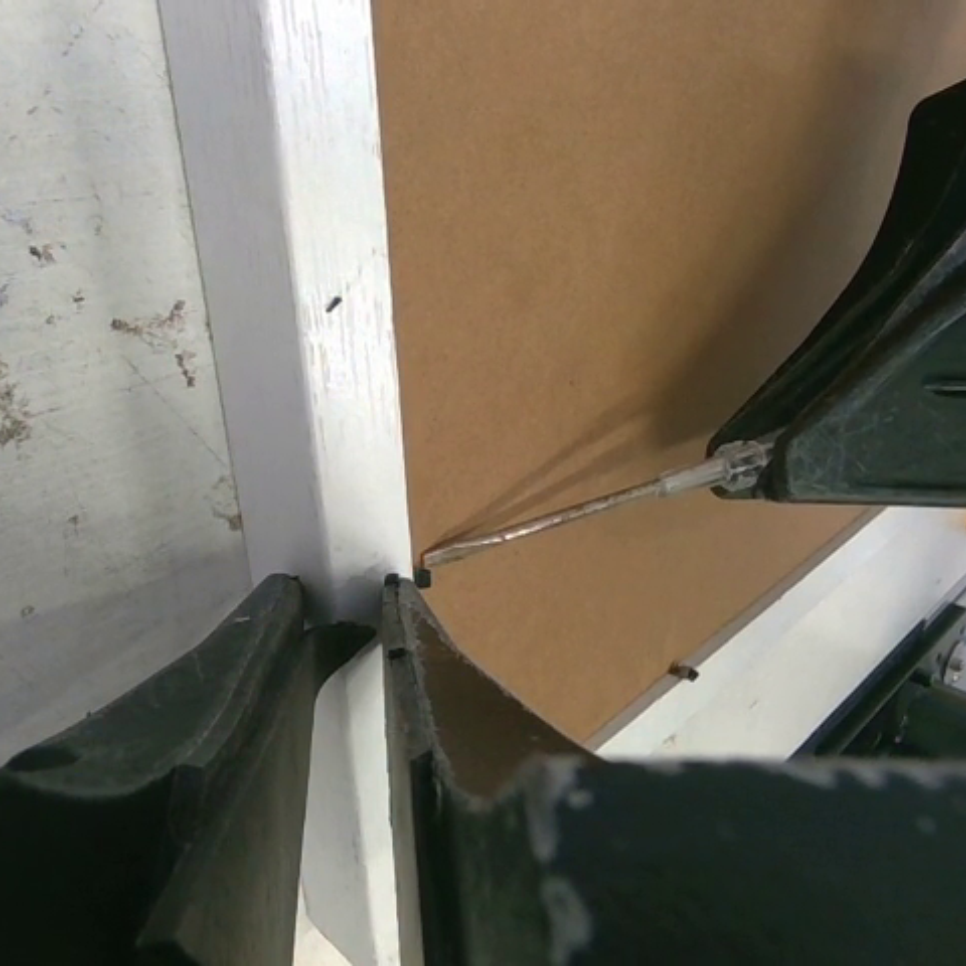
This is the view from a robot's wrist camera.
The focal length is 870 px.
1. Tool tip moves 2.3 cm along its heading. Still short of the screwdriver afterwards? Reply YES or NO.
YES
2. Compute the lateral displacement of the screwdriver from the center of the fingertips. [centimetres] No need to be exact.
8 right
